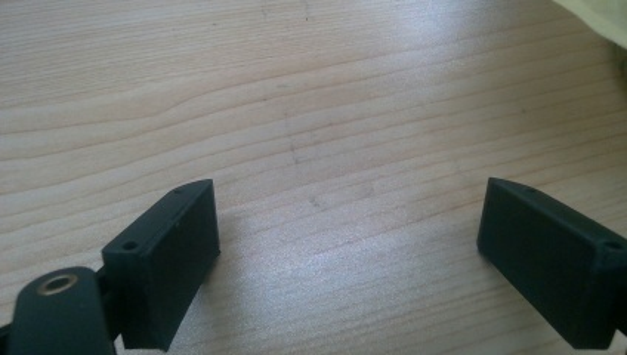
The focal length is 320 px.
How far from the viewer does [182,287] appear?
0.071m

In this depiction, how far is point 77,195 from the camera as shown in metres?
0.116

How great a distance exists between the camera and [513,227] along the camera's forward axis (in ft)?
0.266

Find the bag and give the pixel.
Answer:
[599,18]

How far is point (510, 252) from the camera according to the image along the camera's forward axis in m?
0.083

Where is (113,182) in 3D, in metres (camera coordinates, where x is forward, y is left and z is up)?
(0.118, 0.074, -0.002)

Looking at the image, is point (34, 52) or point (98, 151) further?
point (34, 52)

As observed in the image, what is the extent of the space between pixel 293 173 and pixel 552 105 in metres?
0.111

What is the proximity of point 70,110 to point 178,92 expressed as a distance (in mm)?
44

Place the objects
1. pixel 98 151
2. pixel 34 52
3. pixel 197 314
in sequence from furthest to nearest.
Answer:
pixel 34 52
pixel 98 151
pixel 197 314

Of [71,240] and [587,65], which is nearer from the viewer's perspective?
[71,240]

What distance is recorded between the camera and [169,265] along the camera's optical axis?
66 mm

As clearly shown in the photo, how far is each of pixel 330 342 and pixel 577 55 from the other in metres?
0.163

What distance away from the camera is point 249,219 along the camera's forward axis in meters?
0.112

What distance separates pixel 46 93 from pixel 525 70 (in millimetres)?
208

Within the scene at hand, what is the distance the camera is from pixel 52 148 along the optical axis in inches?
4.89

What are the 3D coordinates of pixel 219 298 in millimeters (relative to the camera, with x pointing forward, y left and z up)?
(101, 30, -38)

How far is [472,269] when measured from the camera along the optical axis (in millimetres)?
104
